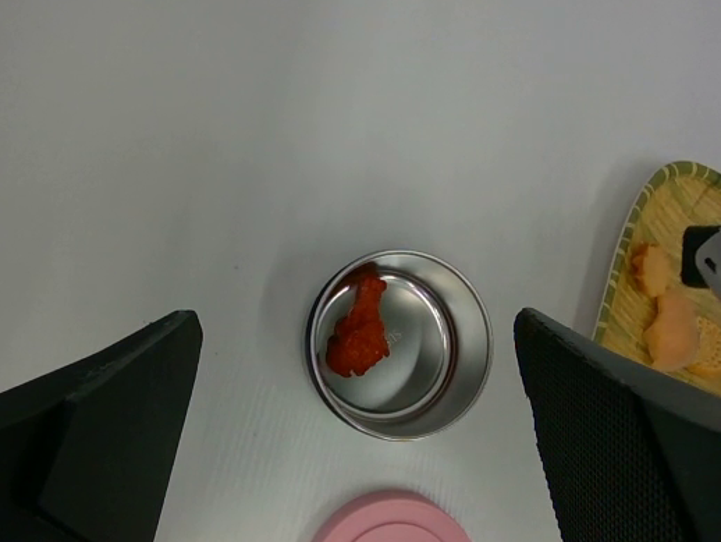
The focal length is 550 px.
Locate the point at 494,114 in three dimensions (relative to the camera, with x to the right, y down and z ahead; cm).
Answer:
(11.2, -13.0, 45.0)

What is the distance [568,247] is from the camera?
0.446m

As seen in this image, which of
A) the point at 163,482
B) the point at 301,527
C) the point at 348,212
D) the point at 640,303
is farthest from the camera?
the point at 640,303

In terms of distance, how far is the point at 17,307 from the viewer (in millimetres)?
350

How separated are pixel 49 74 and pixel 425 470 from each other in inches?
15.39

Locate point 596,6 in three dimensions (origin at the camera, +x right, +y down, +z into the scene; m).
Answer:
(0.217, -0.243, 0.492)

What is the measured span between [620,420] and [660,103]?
49.3 cm

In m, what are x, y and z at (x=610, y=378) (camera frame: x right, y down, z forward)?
(0.043, 0.018, 0.095)

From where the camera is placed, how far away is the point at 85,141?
37.6 cm

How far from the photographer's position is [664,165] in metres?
0.479

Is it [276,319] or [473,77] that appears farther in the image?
[473,77]

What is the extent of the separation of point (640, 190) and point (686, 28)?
205 mm

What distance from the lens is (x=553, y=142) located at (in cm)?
45.8

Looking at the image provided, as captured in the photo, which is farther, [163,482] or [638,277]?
[638,277]

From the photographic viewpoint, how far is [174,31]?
15.85 inches

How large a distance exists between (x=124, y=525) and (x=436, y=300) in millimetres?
310

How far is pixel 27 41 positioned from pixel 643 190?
0.478 meters

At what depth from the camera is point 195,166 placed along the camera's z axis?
39.0 cm

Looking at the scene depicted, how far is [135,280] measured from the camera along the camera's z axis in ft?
1.211

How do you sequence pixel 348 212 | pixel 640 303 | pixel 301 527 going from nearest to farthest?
1. pixel 301 527
2. pixel 348 212
3. pixel 640 303

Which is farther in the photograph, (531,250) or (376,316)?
(531,250)

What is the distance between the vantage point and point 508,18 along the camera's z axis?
0.469m

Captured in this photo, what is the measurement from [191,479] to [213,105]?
264 mm
